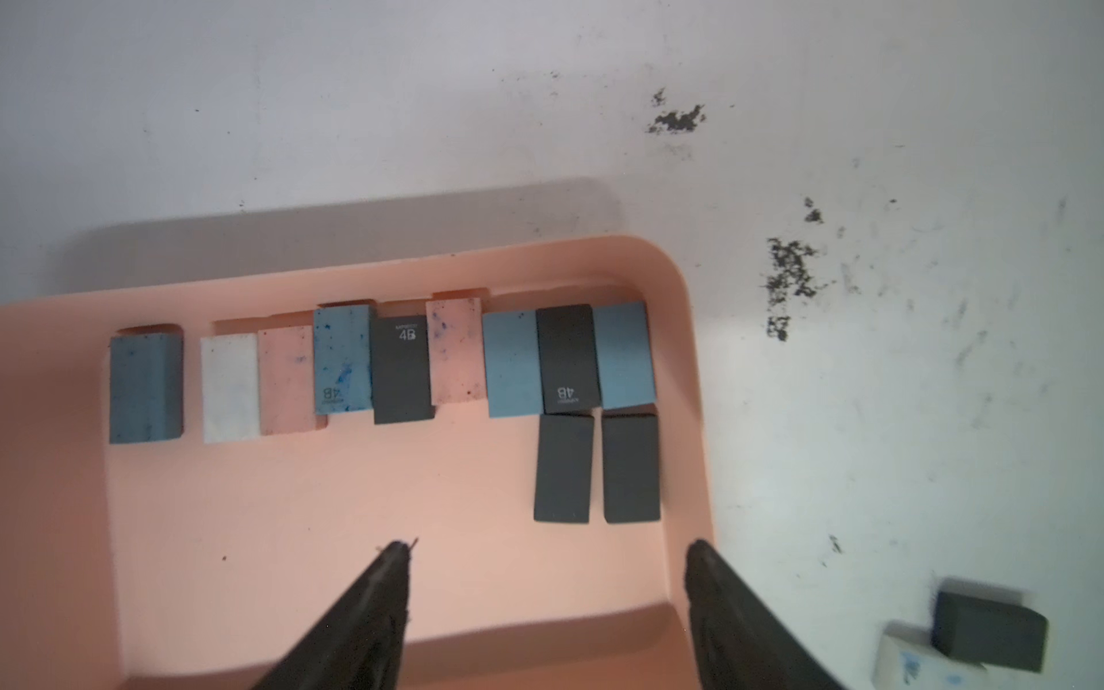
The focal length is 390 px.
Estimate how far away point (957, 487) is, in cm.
19.1
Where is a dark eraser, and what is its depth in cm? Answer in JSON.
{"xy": [565, 447], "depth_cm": 17.3}
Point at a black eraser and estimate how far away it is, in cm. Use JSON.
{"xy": [565, 324], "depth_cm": 17.4}
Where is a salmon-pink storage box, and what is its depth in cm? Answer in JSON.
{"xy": [186, 549], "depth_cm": 17.6}
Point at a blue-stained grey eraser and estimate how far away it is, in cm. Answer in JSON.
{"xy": [147, 357], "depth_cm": 16.9}
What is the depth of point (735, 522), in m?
0.19
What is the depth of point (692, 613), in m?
0.09
